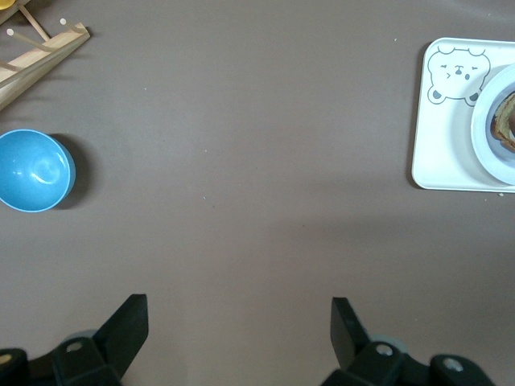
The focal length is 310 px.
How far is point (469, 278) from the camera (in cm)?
61.0
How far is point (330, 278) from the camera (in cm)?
59.9
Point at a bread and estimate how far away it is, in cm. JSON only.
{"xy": [503, 122], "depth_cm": 54.8}
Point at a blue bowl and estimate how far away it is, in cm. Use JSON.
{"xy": [36, 164], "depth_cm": 53.7}
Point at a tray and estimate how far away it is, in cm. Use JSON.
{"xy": [459, 67], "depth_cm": 55.7}
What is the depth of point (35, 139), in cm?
51.4
